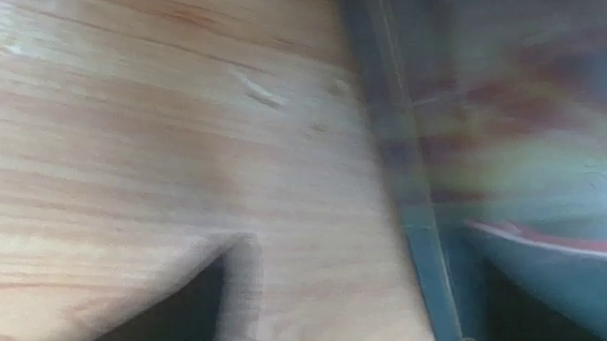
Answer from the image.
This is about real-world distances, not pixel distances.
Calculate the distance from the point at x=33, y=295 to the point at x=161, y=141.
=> 5.2 cm
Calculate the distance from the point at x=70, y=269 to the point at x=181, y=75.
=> 5.7 cm
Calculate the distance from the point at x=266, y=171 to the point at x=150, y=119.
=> 2.7 cm
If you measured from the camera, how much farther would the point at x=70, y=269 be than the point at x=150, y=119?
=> 2.2 cm
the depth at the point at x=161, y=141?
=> 14.1 cm
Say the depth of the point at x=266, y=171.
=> 15.1 cm
